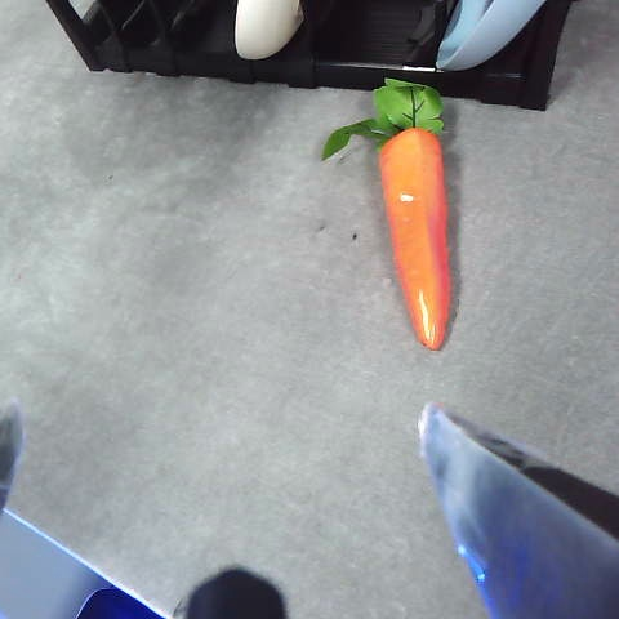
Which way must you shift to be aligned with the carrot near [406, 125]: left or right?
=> right
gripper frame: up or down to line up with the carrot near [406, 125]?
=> up
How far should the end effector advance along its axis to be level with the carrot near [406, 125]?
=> ~0.282 m
